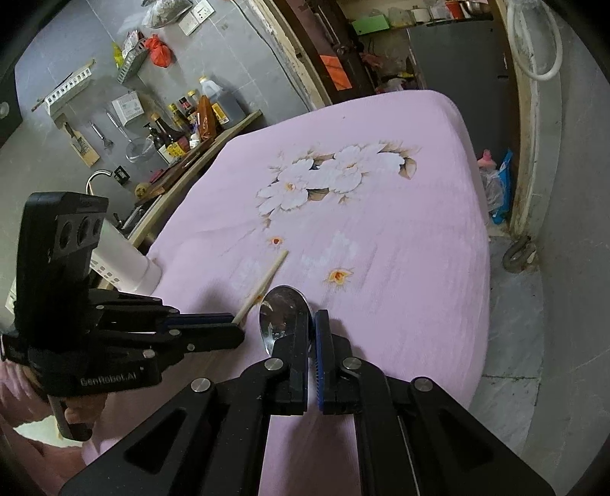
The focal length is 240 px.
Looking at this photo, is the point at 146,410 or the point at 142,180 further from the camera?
the point at 142,180

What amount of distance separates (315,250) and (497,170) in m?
1.173

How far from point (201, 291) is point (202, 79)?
2.834 ft

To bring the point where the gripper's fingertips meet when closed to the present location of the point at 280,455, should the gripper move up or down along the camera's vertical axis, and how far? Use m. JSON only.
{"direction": "down", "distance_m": 0.065}

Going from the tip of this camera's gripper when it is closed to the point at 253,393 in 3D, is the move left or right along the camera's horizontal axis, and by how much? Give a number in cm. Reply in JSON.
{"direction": "left", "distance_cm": 1.8}

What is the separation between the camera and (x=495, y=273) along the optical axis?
2.329 feet

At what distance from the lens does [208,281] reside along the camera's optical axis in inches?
8.26

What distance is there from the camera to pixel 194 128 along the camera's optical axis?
0.845m

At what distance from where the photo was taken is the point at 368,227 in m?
0.160

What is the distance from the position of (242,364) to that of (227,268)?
0.318ft

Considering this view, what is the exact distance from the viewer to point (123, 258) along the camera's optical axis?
238 mm

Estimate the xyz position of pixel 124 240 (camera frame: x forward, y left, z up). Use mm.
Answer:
(249, 249, 24)

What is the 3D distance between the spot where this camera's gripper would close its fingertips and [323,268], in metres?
0.039

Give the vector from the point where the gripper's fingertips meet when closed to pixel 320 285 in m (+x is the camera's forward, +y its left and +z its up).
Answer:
(0.017, -0.008, 0.019)

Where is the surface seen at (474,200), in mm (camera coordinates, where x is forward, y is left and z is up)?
(138, -125, 43)

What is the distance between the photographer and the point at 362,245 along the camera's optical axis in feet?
0.497

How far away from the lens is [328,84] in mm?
674

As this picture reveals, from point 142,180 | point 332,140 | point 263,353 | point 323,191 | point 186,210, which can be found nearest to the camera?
point 263,353

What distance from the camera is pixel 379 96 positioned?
0.993 ft

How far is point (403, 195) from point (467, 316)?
10.2 centimetres

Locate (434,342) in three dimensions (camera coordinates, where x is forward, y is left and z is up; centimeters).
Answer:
(9.6, -6.2, -4.1)

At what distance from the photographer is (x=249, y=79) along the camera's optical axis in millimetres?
652

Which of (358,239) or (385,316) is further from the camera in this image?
(358,239)

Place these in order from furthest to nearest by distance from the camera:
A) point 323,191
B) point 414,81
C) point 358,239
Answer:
1. point 414,81
2. point 323,191
3. point 358,239

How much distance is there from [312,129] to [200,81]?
678mm

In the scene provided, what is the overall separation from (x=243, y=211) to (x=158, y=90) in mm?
1120

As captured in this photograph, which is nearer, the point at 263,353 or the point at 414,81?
the point at 263,353
